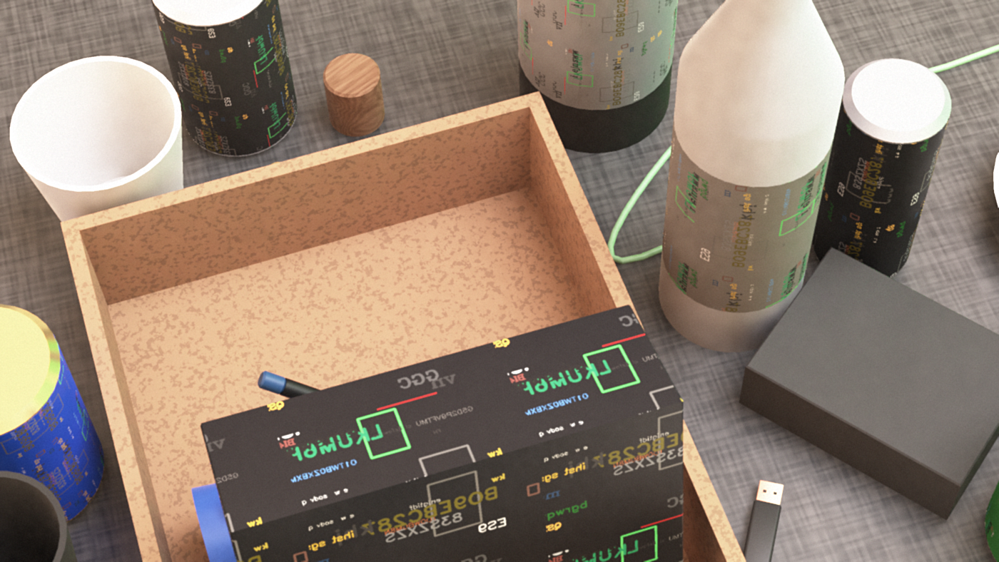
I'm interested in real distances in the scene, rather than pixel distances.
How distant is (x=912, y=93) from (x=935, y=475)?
0.187 m

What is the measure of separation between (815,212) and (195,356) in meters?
0.336

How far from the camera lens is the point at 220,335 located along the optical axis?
0.992 metres

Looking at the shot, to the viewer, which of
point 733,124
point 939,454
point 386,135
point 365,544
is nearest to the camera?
point 365,544

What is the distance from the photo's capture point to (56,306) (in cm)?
100.8

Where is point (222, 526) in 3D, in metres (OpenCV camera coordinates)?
(-0.129, 0.114, 0.858)

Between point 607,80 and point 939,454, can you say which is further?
point 607,80

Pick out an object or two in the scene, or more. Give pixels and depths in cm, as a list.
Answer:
- box (881, 381): 92.6 cm
- cup (99, 135): 102.4 cm

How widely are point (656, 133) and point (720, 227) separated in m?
0.184

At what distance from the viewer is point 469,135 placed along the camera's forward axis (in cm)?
98.5

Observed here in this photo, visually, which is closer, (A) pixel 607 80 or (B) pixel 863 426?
(B) pixel 863 426

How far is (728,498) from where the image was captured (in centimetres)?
93.5

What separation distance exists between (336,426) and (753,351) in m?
0.306

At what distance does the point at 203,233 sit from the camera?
0.979 metres

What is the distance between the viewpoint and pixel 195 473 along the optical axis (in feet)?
3.107

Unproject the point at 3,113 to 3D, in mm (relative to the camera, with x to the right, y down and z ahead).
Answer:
(-291, -98, 1083)

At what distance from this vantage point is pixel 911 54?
109.1cm

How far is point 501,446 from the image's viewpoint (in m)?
0.739
